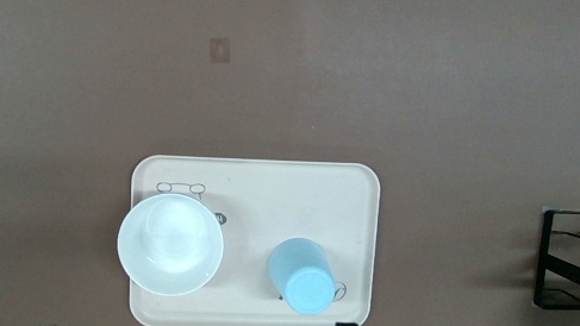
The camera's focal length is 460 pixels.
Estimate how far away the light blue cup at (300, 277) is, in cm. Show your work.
True size ~ 9.6 cm
Edge pixels: (288, 239), (313, 313)
Size in pixels = sqrt((313 - 288)**2 + (313 - 239)**2) = 78 px
Distance = focal length * true size / size in pixels = 460 * 9.6 / 78 = 56.6 cm
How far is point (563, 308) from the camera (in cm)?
59.2
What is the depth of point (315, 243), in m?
0.58
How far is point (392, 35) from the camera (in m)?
0.56
